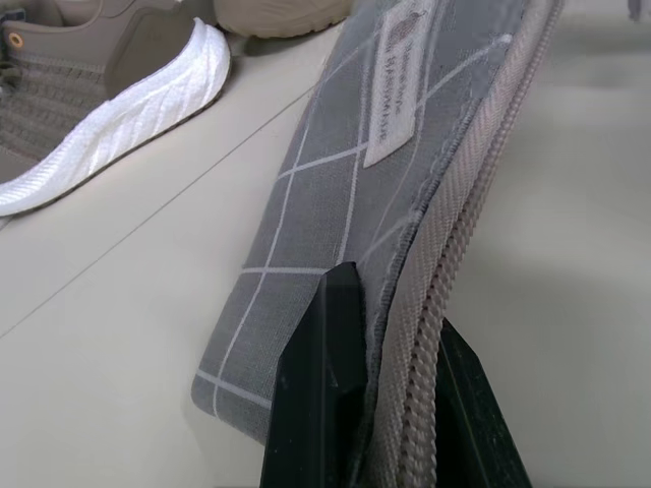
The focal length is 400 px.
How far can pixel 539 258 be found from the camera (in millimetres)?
116

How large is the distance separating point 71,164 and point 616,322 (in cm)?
34.1

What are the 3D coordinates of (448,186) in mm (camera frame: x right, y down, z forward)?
(21, -10, 69)

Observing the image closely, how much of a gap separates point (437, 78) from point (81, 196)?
29.5 centimetres

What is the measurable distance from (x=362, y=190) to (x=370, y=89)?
0.036 m

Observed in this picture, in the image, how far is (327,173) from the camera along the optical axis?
131 mm

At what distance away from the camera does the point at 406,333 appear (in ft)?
0.207

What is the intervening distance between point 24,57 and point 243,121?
154 millimetres

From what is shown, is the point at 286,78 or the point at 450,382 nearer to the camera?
the point at 450,382

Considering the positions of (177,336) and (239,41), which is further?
(239,41)

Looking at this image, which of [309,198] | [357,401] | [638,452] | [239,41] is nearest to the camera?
[357,401]

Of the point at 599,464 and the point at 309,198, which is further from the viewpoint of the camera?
the point at 309,198

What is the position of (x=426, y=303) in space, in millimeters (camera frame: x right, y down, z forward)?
(16, 9, 64)

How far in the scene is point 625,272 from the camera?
0.105 meters

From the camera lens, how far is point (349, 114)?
131 millimetres

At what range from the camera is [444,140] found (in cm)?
8.0

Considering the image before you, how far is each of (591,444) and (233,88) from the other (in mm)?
314

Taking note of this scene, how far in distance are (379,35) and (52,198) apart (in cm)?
29.4

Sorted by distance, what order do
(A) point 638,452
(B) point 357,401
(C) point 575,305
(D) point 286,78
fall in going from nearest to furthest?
(B) point 357,401 → (A) point 638,452 → (C) point 575,305 → (D) point 286,78

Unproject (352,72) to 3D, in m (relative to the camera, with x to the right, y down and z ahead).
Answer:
(0.009, -0.059, 0.136)

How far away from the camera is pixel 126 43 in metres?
0.278

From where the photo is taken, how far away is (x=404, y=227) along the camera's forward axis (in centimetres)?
7.1

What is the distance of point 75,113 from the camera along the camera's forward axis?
0.942ft
